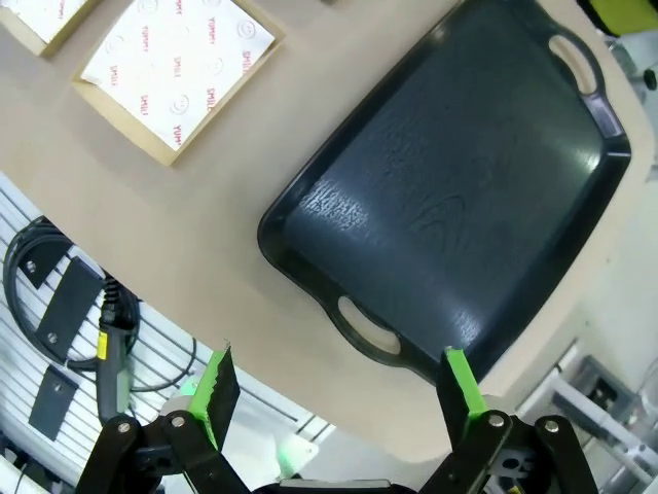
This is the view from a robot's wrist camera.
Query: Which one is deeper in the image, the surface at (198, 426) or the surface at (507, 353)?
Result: the surface at (507, 353)
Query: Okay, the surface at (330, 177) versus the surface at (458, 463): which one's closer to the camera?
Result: the surface at (458, 463)
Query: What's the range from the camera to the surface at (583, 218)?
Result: 0.366m
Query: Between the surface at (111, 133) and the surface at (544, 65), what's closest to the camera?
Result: the surface at (111, 133)
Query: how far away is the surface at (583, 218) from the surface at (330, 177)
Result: 0.302m
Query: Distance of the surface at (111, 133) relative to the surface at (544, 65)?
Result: 0.450m
